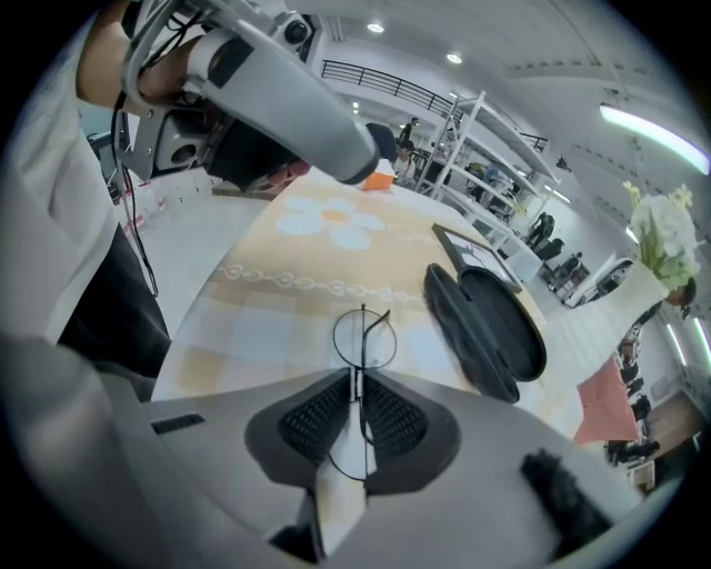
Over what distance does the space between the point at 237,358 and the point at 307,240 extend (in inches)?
6.10

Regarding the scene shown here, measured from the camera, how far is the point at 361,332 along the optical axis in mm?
139

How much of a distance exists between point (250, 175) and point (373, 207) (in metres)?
0.30

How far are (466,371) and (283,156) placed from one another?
22.2 cm

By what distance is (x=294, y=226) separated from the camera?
0.22 meters

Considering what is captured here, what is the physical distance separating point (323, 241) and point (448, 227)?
14.93 inches

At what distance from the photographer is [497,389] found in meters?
0.09

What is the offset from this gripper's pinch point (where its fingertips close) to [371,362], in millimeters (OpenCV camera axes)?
(18, 8, 16)

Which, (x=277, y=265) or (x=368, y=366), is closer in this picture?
(x=368, y=366)

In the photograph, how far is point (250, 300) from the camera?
128mm

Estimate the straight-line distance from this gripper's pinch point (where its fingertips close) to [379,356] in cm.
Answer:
3.3

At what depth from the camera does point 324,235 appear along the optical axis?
225 millimetres

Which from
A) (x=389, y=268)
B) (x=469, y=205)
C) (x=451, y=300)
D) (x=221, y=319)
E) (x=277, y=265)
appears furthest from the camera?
(x=469, y=205)

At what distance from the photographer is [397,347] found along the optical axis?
138 millimetres

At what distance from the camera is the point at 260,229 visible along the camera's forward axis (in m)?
0.20

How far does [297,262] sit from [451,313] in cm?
16.2

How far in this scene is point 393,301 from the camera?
0.17 metres

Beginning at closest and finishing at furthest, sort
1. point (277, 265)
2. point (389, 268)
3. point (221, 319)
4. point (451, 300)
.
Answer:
point (221, 319) → point (451, 300) → point (277, 265) → point (389, 268)

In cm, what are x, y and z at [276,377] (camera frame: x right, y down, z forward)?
(-5.5, 6.2, 9.7)

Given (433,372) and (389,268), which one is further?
(389,268)

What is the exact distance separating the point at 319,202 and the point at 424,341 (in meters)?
0.29

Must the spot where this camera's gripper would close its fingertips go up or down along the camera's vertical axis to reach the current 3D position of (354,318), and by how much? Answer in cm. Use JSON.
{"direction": "up", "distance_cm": 2.3}

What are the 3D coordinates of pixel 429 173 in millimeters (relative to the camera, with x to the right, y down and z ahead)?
(1070, -1655, 2114)

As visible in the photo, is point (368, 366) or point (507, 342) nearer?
point (368, 366)

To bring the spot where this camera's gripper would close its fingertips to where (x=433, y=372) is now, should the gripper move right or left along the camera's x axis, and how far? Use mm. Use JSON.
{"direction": "right", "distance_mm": 73}

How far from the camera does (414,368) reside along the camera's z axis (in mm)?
128

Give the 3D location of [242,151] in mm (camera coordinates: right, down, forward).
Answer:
(-72, -83, 75)
